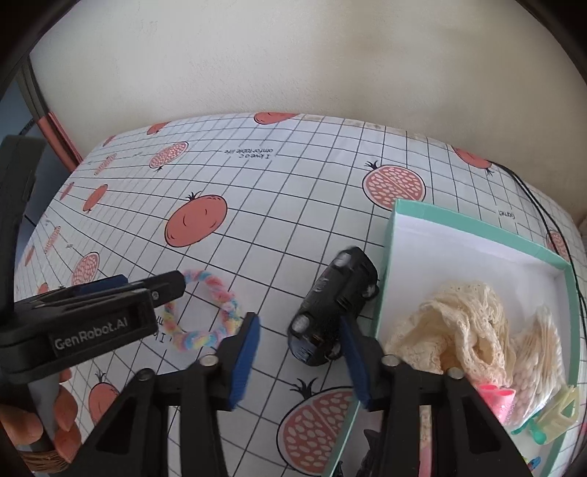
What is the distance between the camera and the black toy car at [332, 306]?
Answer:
4.8 in
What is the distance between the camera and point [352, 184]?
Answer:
8.5 in
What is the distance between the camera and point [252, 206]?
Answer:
8.6 in
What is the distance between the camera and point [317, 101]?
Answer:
11.5 in
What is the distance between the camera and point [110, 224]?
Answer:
9.8 in
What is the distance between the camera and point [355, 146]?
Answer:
9.8 in
